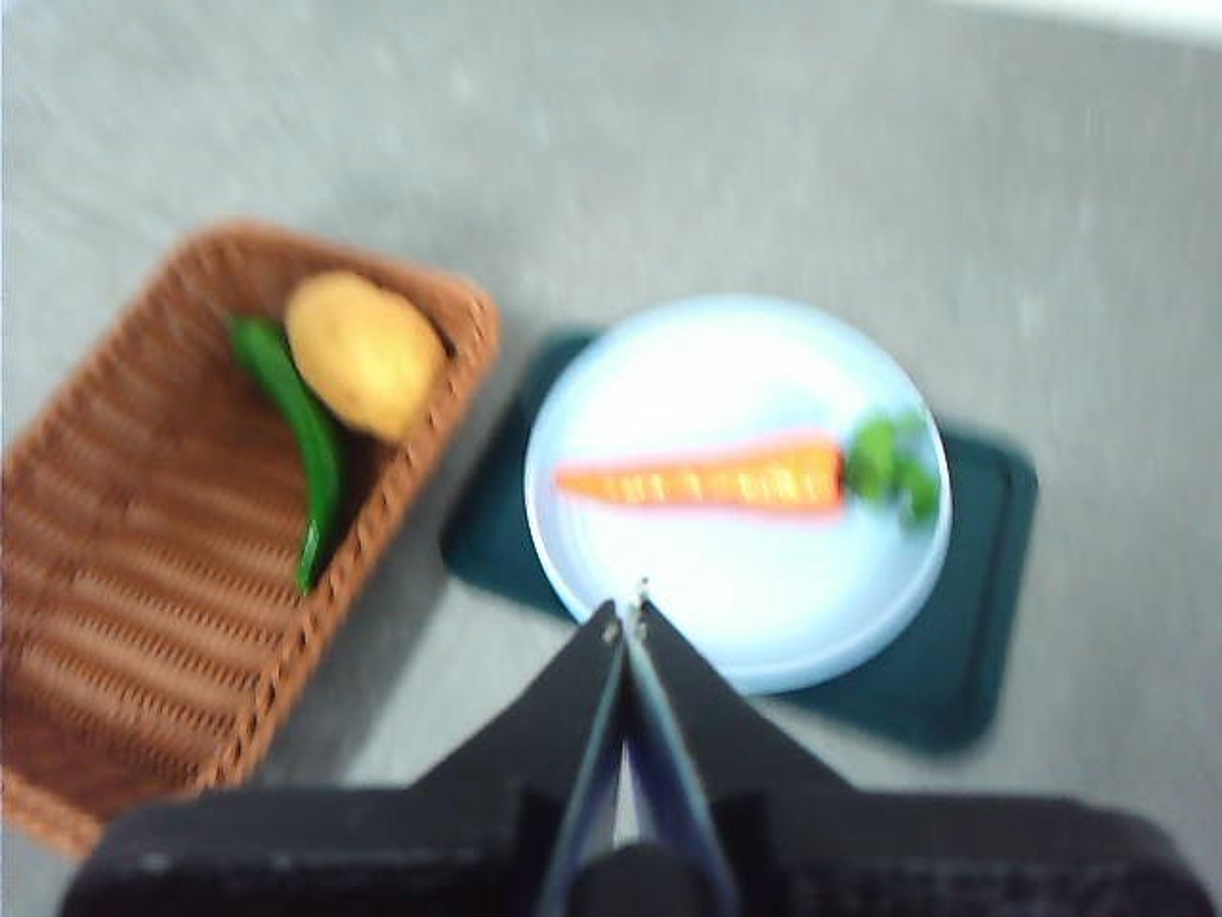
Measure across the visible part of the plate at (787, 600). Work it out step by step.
Real span ≈ 19.9 cm
Edge pixels: (546, 401), (940, 568)
Apparent span = √((940 - 546)² + (568 - 401)²) = 428 px
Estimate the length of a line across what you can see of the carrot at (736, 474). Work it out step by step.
Real span ≈ 13.3 cm
Edge pixels: (556, 474), (841, 474)
Apparent span = 841 - 556 = 285 px
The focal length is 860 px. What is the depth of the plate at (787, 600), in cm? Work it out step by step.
Depth = focal length × real span / apparent span = 860 × 19.9 / 428 = 40.0 cm
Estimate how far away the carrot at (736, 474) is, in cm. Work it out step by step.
Depth = focal length × real span / apparent span = 860 × 13.3 / 285 = 40.1 cm
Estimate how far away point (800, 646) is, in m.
0.38
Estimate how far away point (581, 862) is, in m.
0.09
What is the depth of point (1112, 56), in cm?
57.4
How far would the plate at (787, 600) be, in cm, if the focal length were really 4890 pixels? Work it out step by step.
Depth = focal length × real span / apparent span = 4890 × 19.9 / 428 = 227.4 cm
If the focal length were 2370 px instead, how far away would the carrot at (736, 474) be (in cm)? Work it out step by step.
Depth = focal length × real span / apparent span = 2370 × 13.3 / 285 = 110.6 cm
